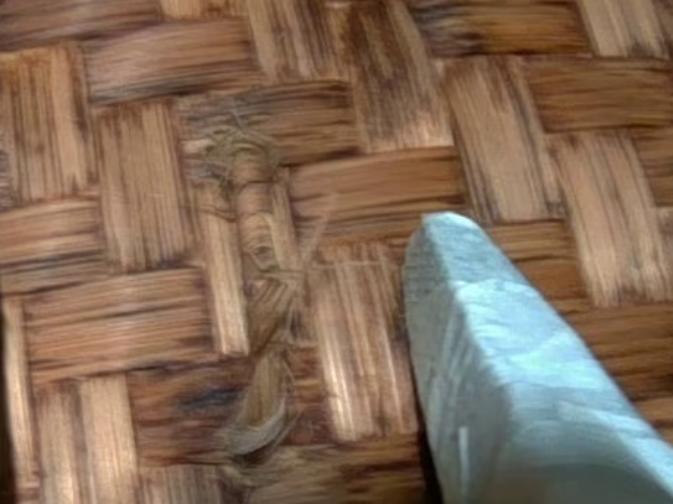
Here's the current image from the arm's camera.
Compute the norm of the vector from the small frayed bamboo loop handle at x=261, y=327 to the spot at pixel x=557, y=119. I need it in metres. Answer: About 0.057 m
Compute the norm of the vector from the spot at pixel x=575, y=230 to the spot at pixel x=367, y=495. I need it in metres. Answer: About 0.051 m
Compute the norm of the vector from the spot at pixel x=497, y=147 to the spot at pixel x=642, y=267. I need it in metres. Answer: About 0.027 m
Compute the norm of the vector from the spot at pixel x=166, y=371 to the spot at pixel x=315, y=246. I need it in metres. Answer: About 0.029 m
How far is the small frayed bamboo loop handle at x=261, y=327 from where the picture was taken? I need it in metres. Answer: About 0.138 m
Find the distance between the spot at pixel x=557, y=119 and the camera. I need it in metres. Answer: About 0.158 m
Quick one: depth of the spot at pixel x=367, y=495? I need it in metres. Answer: About 0.131 m
